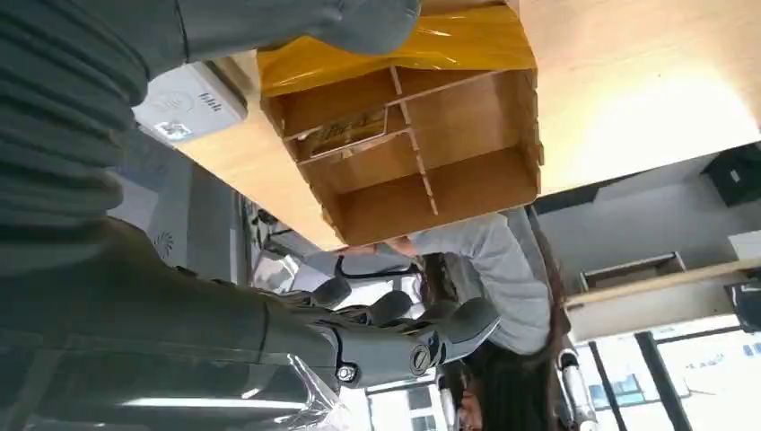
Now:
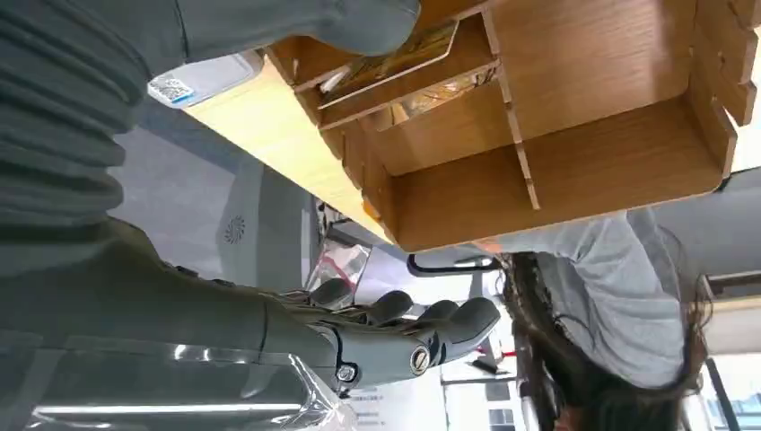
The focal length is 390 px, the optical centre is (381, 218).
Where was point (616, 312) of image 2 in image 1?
[502, 295]
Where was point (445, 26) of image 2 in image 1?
[380, 109]
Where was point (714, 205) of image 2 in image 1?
[586, 214]
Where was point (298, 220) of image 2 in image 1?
[226, 236]
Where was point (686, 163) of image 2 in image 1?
[519, 185]
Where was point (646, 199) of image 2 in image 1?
[499, 206]
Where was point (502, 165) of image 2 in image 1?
[412, 187]
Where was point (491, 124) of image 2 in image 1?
[406, 159]
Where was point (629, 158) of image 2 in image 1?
[489, 182]
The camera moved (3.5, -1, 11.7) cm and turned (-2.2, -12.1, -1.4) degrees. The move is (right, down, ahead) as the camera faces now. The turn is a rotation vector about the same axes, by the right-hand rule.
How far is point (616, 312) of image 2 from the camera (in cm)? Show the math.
Match in image 1: (502, 295)
Lens distortion: small
With the camera's turn undone = (502, 295) rotated by (2.2, 12.1, 1.4) degrees = (597, 290)
Disparity in y = 290 - 312 = -22 px
Pixels from centre = 290 - 218 = 72 px
Depth = (focal length * move down - pixels from centre * move ahead) / disparity = (390 * (-1) - 72 * 11.7) / (-22) = (-390 - 842.4) / (-22) = -1232.4 / (-22) = 56.0 cm
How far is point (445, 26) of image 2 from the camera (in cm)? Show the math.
Match in image 1: (380, 109)
Lens distortion: small
With the camera's turn undone = (380, 109) rotated by (2.2, 12.1, 1.4) degrees = (467, 91)
Disparity in y = 91 - 26 = 65 px
Pixels from centre = 91 - 218 = -127 px
Depth = (focal length * move down - pixels from centre * move ahead) / disparity = (390 * (-1) - (-127) * 11.7) / 65 = (-390 - (-1485.9)) / 65 = 1095.9 / 65 = 16.9 cm
